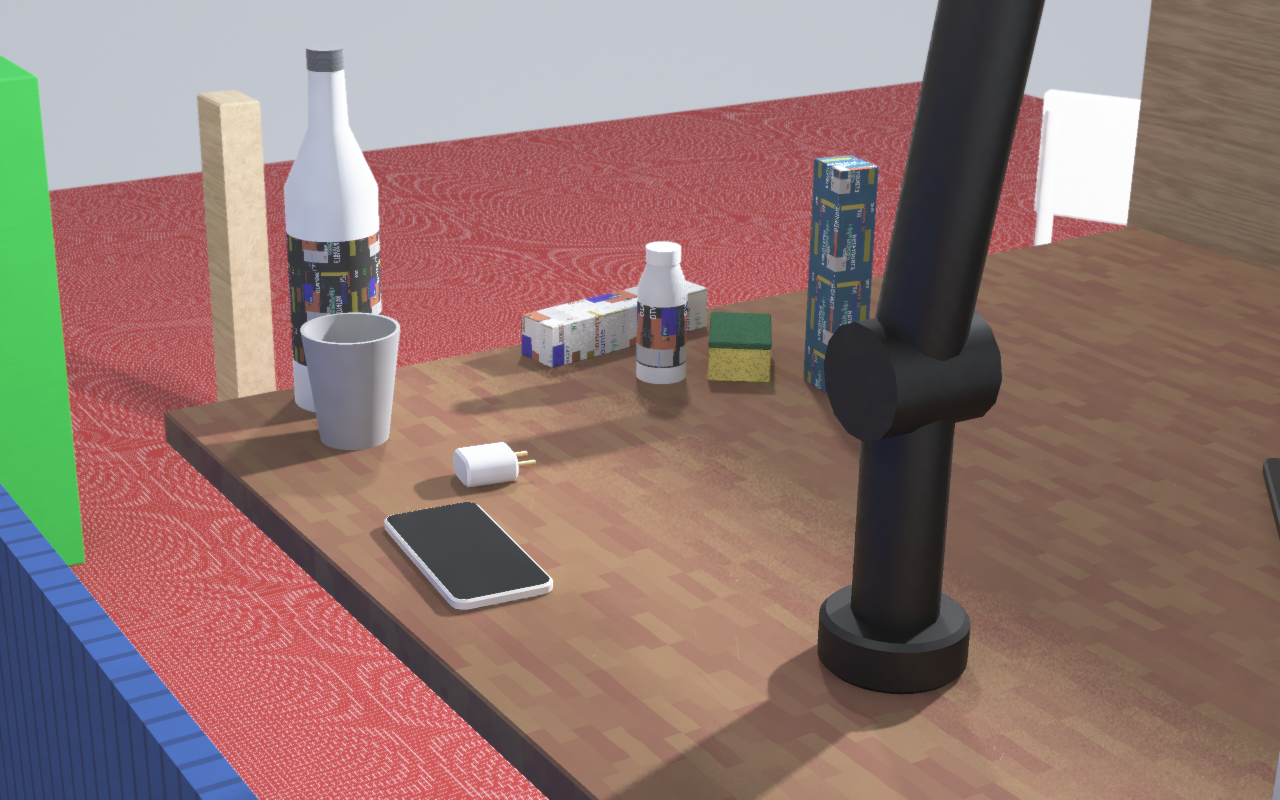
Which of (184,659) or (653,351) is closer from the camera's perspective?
(653,351)

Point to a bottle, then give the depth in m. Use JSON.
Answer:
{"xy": [661, 316], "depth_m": 1.655}

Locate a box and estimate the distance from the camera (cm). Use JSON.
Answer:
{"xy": [594, 326], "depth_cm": 173.0}

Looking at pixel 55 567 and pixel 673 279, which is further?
pixel 673 279

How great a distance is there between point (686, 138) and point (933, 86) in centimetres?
560.2

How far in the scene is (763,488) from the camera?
1.466 m

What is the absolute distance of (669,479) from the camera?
148.0 cm

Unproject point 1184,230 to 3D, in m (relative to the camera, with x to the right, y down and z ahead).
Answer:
(0.608, -0.189, 2.124)

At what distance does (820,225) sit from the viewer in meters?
1.627

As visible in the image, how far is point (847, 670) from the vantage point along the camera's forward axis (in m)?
1.177

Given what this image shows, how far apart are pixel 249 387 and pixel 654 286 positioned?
236.0cm

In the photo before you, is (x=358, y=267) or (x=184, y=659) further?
(x=184, y=659)

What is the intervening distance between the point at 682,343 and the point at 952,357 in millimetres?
579

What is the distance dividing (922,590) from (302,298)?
63.6cm

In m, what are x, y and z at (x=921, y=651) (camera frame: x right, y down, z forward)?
(0.172, 0.153, 1.160)

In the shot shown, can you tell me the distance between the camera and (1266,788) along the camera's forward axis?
1.080 m

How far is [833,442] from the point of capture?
5.106ft

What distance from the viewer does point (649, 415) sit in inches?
63.24

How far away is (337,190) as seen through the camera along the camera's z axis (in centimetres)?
153.3
